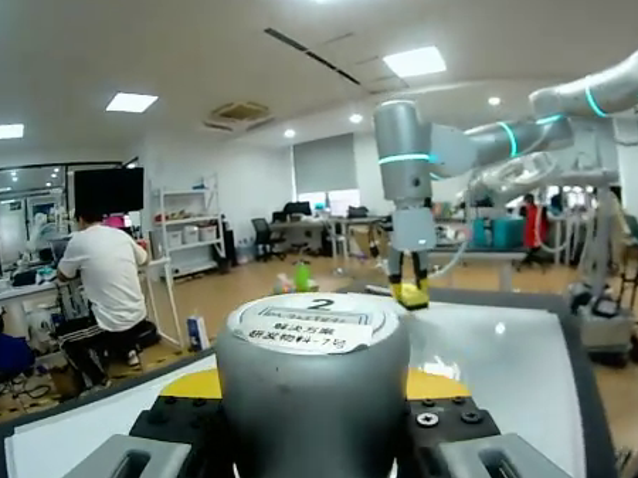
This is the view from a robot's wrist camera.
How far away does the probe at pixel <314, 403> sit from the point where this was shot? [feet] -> 0.2 feet
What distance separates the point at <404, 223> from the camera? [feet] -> 1.8 feet
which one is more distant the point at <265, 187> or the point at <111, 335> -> the point at <265, 187>
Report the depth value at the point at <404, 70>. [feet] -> 10.0 feet
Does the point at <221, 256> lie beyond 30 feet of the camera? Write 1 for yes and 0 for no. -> 0
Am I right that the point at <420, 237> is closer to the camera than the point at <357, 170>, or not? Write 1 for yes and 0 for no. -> 1
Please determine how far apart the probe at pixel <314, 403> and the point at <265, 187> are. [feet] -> 20.2 feet
